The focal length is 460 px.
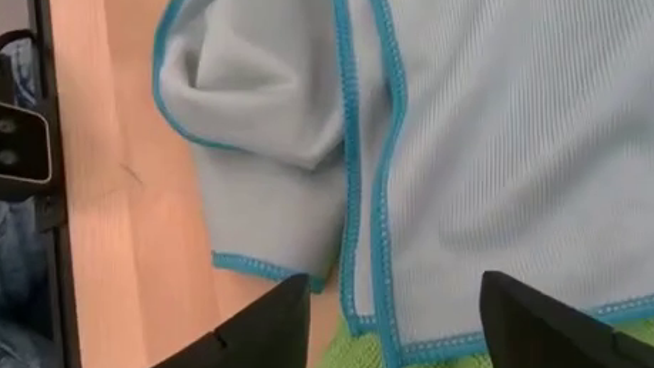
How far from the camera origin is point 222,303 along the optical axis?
0.210 meters

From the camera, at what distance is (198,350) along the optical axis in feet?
0.221

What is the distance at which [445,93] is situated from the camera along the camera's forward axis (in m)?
0.165

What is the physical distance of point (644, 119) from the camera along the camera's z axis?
0.137m

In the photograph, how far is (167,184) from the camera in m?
0.237

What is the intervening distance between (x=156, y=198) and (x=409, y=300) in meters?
0.148

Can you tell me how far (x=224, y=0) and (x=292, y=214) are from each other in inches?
3.49

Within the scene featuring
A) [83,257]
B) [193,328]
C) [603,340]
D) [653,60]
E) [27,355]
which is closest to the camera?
[603,340]

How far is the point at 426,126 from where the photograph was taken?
164mm

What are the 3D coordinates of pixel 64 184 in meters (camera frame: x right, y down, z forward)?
(-0.148, 0.001, 0.267)

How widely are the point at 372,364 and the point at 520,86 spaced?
0.351ft

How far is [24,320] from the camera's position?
566 millimetres

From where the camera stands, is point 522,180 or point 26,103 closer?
point 522,180

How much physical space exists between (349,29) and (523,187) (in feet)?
0.280

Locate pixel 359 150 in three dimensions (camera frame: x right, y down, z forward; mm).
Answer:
(12, -12, 173)

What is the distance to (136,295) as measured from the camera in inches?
9.16

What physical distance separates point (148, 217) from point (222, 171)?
0.065 m

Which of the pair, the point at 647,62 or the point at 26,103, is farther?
the point at 26,103

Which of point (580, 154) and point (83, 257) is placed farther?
point (83, 257)

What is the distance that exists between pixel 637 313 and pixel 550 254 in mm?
30

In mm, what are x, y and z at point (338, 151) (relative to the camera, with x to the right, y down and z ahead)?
(5, -12, 184)

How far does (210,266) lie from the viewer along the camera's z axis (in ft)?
0.713

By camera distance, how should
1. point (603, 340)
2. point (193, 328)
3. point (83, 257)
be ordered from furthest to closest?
point (83, 257) → point (193, 328) → point (603, 340)
